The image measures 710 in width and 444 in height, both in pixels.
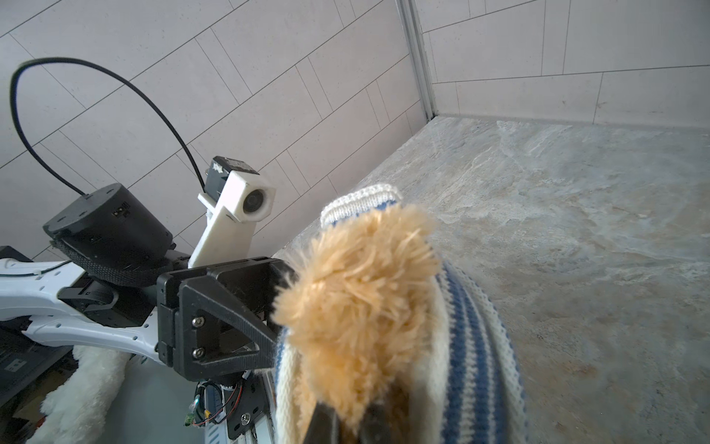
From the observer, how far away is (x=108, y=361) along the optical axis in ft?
1.931

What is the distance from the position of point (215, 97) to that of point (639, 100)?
2.574 feet

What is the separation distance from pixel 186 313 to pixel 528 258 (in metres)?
0.415

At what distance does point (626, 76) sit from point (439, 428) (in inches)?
24.84

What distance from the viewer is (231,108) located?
1.870ft

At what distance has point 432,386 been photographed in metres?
0.070

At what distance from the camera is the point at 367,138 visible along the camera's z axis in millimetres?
743

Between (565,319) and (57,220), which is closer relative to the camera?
(57,220)

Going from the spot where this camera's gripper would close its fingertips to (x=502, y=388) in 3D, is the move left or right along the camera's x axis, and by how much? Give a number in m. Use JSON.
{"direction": "right", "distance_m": 0.050}

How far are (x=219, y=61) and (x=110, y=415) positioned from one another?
75.7cm

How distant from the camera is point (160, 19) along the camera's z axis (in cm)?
47.0

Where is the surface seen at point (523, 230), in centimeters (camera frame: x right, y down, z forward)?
(28.2, -1.2, 38.6)

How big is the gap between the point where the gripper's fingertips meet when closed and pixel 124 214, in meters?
0.212

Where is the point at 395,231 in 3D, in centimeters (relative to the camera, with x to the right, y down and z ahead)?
(1.7, -0.2, 7.9)

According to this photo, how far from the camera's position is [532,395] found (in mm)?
263

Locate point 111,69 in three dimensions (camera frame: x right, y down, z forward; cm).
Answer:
(-42.7, -29.7, 46.5)

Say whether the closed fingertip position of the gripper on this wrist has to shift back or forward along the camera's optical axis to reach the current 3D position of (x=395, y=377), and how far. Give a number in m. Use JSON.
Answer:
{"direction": "back", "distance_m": 0.022}

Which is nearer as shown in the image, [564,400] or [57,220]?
[57,220]

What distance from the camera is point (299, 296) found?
0.074 m

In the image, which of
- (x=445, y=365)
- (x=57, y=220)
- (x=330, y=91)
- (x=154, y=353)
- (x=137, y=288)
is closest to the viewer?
(x=445, y=365)

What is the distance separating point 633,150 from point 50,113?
0.985m

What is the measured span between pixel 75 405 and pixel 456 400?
2.587ft

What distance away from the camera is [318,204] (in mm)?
753

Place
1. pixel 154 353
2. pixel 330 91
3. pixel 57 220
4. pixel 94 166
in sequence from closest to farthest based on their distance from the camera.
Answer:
pixel 57 220, pixel 154 353, pixel 94 166, pixel 330 91

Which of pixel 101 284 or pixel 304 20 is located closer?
pixel 101 284

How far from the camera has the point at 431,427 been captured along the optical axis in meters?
0.068

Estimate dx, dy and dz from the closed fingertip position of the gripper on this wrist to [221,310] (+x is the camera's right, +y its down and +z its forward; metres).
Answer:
(-0.075, -0.008, 0.064)
